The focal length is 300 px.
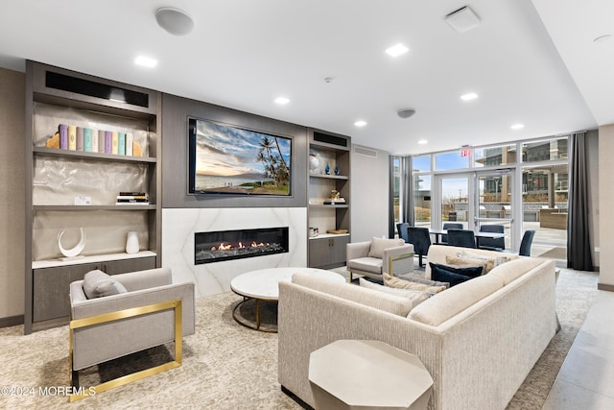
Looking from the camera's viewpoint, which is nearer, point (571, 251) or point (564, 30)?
point (564, 30)

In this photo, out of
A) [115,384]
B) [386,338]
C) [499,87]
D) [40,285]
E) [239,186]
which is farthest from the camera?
[239,186]

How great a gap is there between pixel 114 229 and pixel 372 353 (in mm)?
3673

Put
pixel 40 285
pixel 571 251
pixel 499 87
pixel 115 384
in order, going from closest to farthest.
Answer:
1. pixel 115 384
2. pixel 40 285
3. pixel 499 87
4. pixel 571 251

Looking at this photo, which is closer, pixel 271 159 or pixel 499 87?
pixel 499 87

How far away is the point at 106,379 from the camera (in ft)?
7.34

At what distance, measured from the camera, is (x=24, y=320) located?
3.09m

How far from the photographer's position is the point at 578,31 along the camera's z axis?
2150mm

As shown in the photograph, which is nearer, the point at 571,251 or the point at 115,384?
the point at 115,384

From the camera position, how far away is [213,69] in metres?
3.20

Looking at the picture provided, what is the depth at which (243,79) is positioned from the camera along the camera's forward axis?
344 centimetres

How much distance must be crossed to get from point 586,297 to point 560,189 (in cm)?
298

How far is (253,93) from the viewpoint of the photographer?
3.88 metres

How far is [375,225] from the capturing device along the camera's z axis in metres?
7.48

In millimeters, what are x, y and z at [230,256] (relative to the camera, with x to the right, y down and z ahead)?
(-1137, 772, 4488)

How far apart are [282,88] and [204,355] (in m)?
3.00

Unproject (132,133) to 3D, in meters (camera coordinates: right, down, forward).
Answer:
(-2.28, -0.93, 3.94)

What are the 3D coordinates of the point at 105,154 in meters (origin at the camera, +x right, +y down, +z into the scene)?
(-2.32, -0.58, 3.46)

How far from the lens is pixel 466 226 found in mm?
7750

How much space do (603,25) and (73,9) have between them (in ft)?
12.4

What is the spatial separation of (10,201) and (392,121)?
5.18 m

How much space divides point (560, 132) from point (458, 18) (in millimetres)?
5193

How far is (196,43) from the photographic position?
2.67 m
